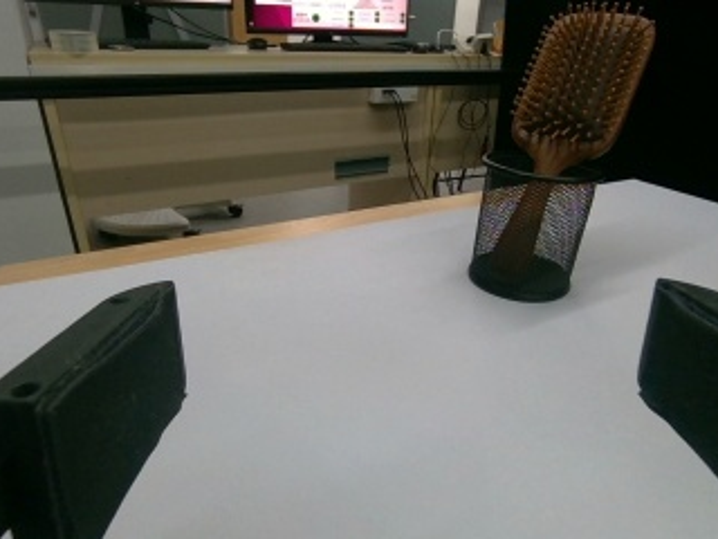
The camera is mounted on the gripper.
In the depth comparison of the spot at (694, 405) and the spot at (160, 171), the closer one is the spot at (694, 405).
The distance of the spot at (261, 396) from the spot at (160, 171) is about 1.3 meters.
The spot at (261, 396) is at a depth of 0.3 meters.
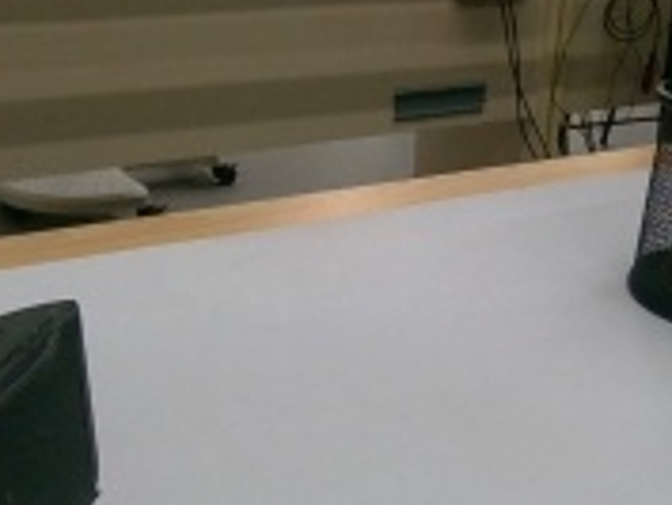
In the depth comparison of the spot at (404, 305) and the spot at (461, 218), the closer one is the spot at (404, 305).
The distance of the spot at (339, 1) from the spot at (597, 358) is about 1.3 meters.
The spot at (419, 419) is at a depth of 0.3 meters.
